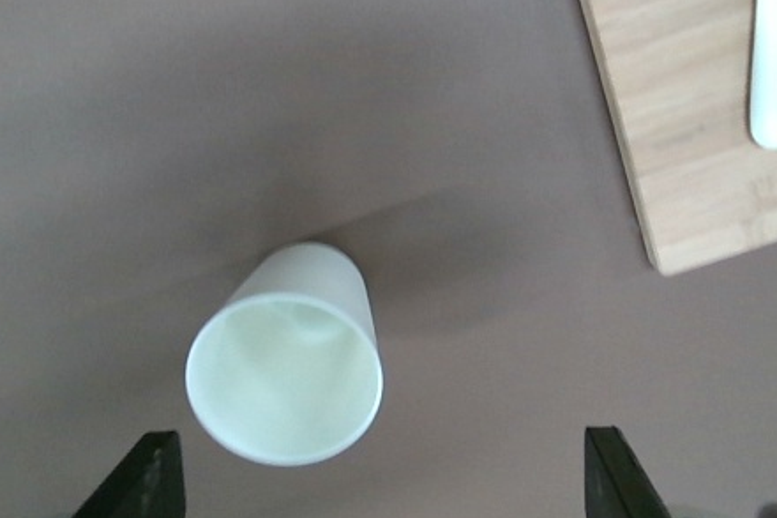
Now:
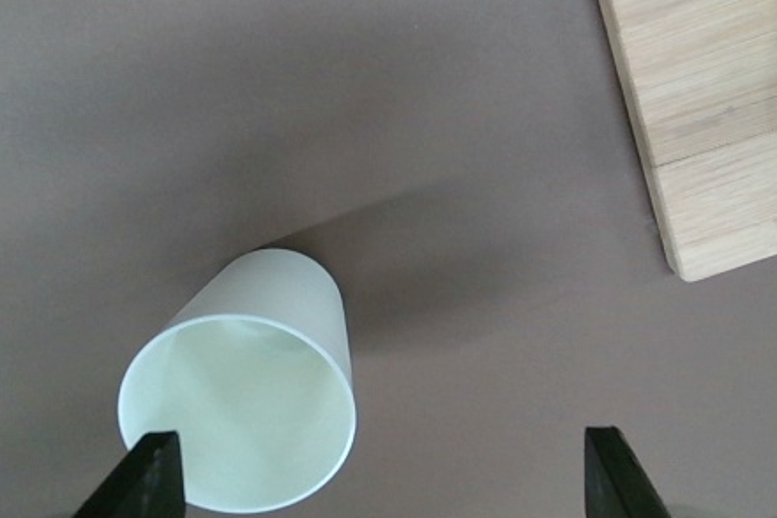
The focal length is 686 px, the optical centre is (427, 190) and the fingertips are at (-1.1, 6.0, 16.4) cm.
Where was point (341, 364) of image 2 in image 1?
[370, 339]
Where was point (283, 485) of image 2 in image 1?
[317, 439]
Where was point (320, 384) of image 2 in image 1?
[348, 359]
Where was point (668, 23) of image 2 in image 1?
[647, 54]
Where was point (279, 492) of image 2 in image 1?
[314, 445]
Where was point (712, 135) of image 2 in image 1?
[686, 149]
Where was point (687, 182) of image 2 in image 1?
[665, 189]
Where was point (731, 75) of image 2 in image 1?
[702, 98]
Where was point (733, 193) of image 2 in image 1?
[705, 199]
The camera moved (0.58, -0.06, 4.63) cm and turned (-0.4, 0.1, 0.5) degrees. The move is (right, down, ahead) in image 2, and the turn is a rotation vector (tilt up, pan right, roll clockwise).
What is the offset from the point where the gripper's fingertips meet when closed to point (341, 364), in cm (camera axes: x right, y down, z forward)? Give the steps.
Match in image 1: (370, 339)
Lens distortion: small
Corrected for the turn = (370, 339) rotated by (0.4, -0.1, -0.5) degrees = (370, 335)
Shift in x = 370 - 341 = 29 px
Pixels from centre = 370 - 427 = -57 px
Depth = (focal length * move right - pixels from centre * move ahead) / shift = (686 * 0.58 - (-57) * 4.63) / 29 = (397.88 - (-263.91)) / 29 = 661.79 / 29 = 22.8 cm
Right of the camera = (x - centre x) * depth / focal length = (341 - 427) * 22.8 / 686 = -2.9 cm
Down from the camera = (y - centre y) * depth / focal length = (364 - 190) * 22.8 / 686 = 5.8 cm
Offset = (right, down, depth) - fingertips = (-2.9, 5.8, 22.8) - (-1.1, 6.0, 16.4) = (-1.8, -0.2, 6.4) cm
Would the fingertips close on that exact spot? no
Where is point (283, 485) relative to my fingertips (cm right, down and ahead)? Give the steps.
Match in image 1: (317, 439)
Lens distortion: small
Corrected for the turn = (317, 439) rotated by (0.4, -0.1, -0.5) degrees = (318, 435)
Shift in y = 435 - 485 = -50 px
Pixels from centre = 435 - 190 = 245 px
Depth = (focal length * move down - pixels from centre * move ahead) / shift = (686 * (-0.06) - 245 * 4.63) / (-50) = (-41.16 - 1134.35) / (-50) = -1175.51 / (-50) = 23.5 cm
Right of the camera = (x - centre x) * depth / focal length = (283 - 427) * 23.5 / 686 = -4.9 cm
Down from the camera = (y - centre y) * depth / focal length = (485 - 190) * 23.5 / 686 = 10.1 cm
Offset = (right, down, depth) - fingertips = (-4.9, 10.1, 23.5) - (-1.1, 6.0, 16.4) = (-3.8, 4.1, 7.1) cm
Would the fingertips close on that exact spot? no
